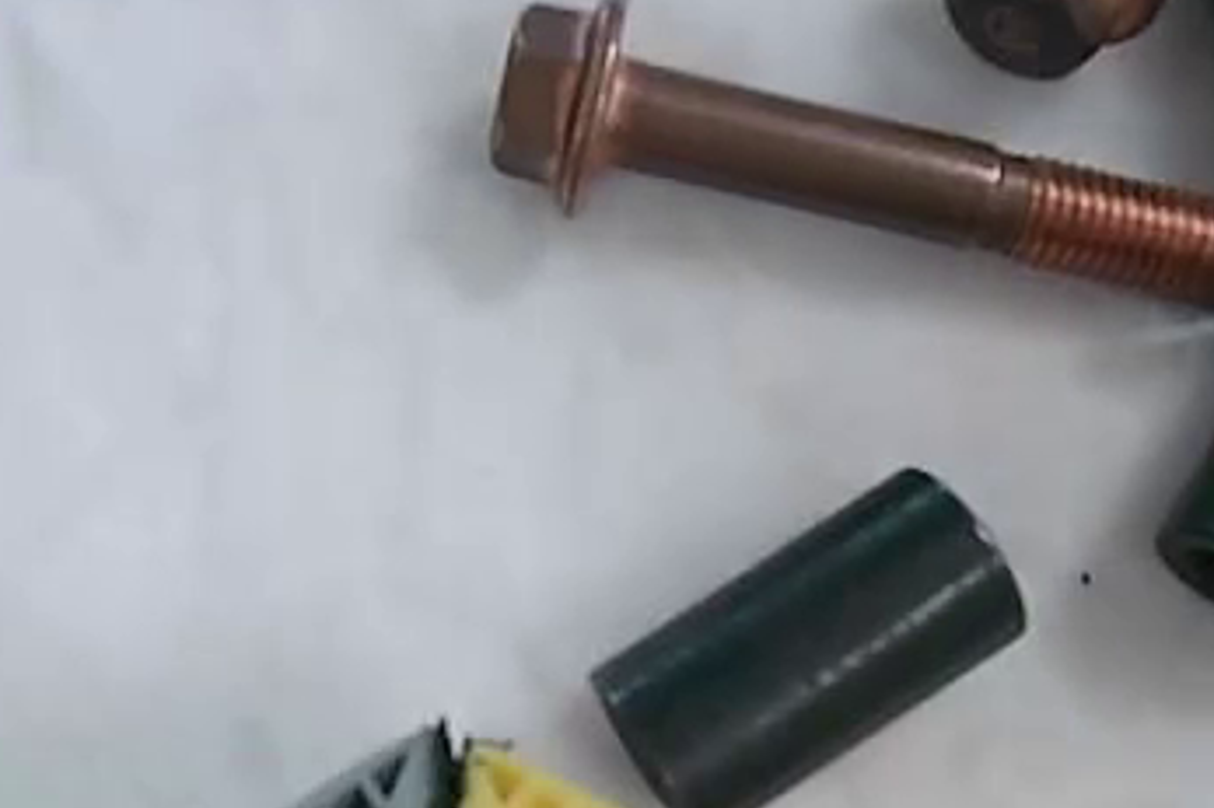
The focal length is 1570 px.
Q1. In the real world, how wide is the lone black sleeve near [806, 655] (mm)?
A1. Around 18 mm, I'd say.

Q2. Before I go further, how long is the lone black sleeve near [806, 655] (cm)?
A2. I'd guess 3.8 cm.

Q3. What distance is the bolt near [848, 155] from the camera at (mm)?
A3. The bolt near [848, 155] sits about 147 mm away.

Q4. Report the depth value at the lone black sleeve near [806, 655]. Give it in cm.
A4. That's 14.1 cm.

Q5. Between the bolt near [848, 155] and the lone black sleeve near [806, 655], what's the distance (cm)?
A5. The distance is about 4.7 cm.

